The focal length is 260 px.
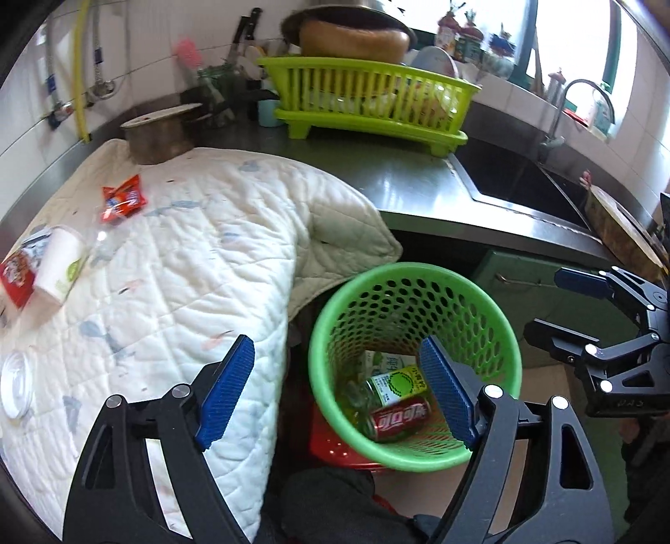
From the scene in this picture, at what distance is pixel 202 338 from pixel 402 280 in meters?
0.277

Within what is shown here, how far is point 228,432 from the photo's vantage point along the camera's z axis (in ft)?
0.483

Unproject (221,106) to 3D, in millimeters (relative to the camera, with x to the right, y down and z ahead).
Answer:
(-225, -317, 390)

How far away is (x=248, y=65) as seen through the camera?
480mm

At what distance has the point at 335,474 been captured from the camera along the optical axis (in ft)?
0.917

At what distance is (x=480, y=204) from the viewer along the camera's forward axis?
37.8cm

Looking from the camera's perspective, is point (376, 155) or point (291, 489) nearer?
point (291, 489)

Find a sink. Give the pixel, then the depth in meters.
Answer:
[515,180], 0.487 meters

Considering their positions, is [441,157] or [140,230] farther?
[441,157]

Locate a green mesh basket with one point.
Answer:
[509, 335]

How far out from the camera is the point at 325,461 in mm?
355

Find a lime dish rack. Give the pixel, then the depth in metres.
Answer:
[369, 101], 0.403 metres

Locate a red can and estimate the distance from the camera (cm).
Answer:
(400, 416), 37.5 cm

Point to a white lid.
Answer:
(15,389)

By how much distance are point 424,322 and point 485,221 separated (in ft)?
0.647

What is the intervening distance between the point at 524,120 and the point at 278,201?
87.4 centimetres

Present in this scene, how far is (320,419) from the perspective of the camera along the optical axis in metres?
0.416

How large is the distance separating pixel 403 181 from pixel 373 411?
379 millimetres

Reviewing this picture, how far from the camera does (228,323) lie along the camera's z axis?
20.1 cm

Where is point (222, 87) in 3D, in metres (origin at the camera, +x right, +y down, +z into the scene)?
(-0.288, -0.460, 0.480)

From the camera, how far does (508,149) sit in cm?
66.6

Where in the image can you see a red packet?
[15,274]

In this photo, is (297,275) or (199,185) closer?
(199,185)
